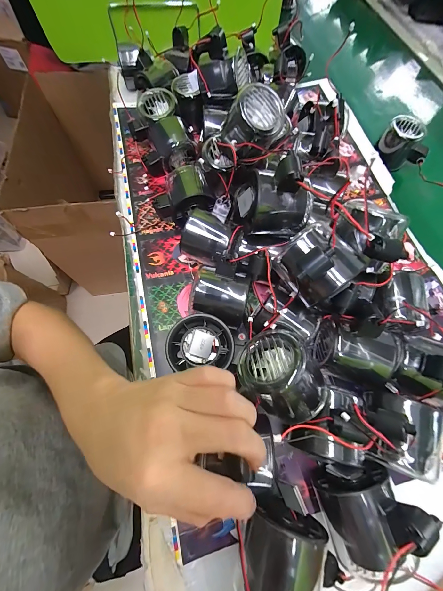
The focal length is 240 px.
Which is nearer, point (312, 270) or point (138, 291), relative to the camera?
point (312, 270)

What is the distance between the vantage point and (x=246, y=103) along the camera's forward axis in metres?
0.243

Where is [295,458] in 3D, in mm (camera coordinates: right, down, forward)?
(70, 152, 226)

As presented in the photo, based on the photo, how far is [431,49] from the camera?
1.744 feet

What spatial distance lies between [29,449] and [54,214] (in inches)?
23.64

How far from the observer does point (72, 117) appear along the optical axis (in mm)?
1018

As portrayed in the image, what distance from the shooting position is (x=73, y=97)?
92.8 centimetres

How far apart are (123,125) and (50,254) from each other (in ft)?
1.841

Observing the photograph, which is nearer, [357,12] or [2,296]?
[2,296]

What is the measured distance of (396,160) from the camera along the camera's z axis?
14.96 inches

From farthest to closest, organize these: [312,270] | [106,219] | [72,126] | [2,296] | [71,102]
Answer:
[72,126]
[71,102]
[106,219]
[2,296]
[312,270]

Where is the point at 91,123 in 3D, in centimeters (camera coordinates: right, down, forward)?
(-55.8, -73.6, 103.2)

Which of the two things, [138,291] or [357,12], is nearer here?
[138,291]

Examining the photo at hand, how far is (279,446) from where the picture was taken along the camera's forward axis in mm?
229

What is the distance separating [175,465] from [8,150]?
63.79 inches

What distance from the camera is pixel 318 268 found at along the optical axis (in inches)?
6.80

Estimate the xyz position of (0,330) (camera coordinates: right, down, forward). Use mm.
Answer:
(-215, 34, 234)

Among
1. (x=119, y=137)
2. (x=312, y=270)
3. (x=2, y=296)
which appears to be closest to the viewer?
(x=312, y=270)

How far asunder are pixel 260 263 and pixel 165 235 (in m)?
0.144

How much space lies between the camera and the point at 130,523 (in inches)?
13.76

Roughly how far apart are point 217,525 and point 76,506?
0.140 meters

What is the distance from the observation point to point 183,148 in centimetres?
30.9

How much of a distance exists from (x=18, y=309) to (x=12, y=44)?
1712 millimetres
